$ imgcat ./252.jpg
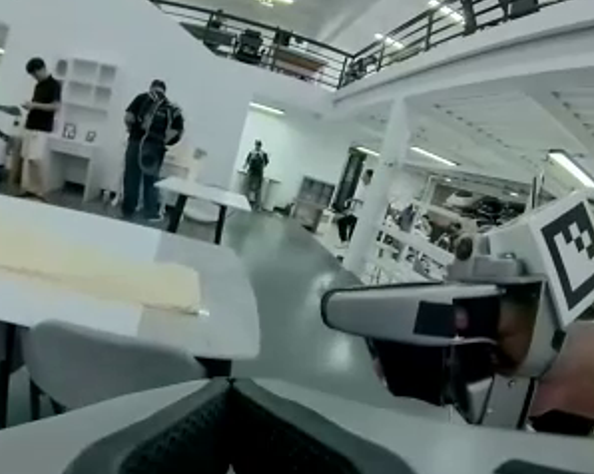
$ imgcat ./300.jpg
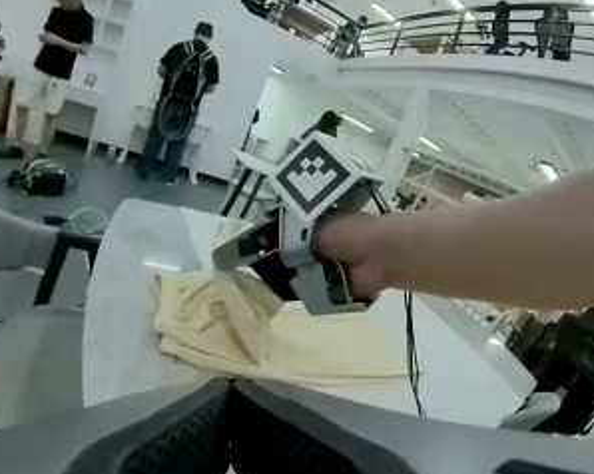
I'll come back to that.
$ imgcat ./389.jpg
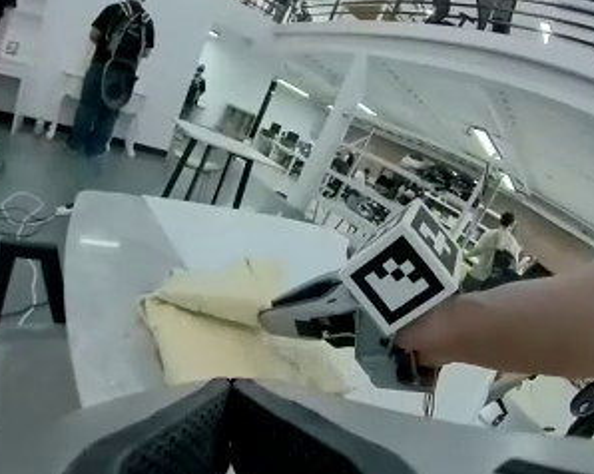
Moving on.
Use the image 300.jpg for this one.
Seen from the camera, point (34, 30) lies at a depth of 223 cm.
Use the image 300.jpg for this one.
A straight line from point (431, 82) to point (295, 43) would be 276 cm long.
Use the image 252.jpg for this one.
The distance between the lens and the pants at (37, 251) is 59 cm.
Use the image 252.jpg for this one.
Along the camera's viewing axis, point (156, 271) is 74 cm out.
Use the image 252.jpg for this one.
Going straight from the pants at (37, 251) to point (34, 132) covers 303 cm.
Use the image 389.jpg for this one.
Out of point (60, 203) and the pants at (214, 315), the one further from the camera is point (60, 203).
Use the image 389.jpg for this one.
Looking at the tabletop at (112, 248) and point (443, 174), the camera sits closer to the tabletop at (112, 248).
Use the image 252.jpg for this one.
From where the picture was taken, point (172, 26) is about 351 cm away.
